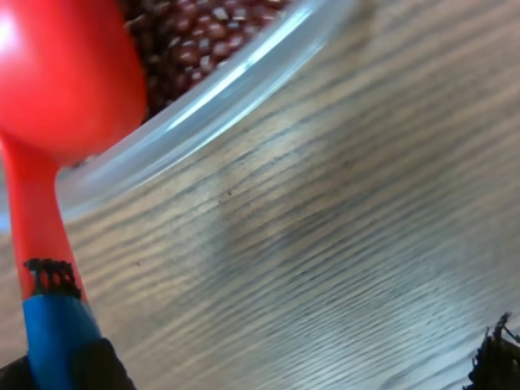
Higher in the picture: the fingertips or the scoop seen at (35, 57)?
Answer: the scoop seen at (35, 57)
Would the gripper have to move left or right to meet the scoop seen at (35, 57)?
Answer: left
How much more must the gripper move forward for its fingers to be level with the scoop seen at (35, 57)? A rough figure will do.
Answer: 5 centimetres
